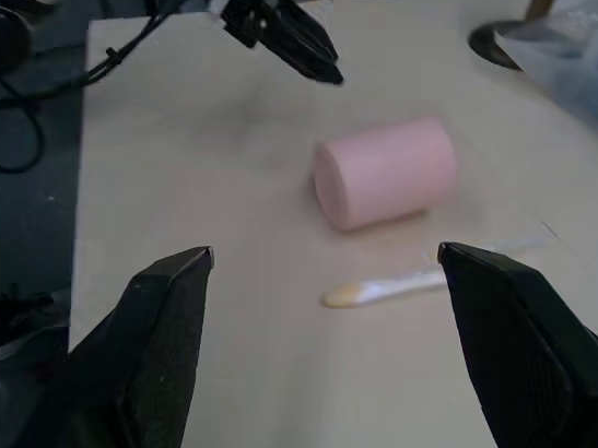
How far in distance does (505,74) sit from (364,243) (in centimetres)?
37.8

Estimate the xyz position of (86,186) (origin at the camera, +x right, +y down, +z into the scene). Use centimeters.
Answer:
(-19.9, -3.6, 40.9)

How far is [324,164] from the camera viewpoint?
13.51 inches

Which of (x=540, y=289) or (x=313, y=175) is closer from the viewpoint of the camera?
(x=540, y=289)

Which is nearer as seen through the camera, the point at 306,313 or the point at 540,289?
the point at 540,289

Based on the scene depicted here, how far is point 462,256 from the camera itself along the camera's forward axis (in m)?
0.090

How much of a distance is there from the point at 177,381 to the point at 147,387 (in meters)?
0.014

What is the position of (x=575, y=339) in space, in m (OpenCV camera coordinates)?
(0.040, 0.017, 0.061)

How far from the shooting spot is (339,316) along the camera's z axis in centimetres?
32.2

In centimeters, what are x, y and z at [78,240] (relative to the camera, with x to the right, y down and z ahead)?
(-18.4, 1.4, 36.3)

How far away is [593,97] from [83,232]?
1.860ft

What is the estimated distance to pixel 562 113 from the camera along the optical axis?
20.15 inches

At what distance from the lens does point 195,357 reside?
0.087m

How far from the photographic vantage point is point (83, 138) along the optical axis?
1.497 feet

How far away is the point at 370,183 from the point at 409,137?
50mm

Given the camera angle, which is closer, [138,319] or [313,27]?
[138,319]

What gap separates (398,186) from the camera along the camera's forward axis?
329 millimetres

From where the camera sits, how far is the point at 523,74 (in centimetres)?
57.6

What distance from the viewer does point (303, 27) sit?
339mm

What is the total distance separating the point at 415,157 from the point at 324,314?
138 millimetres

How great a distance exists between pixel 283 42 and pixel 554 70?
1.242ft
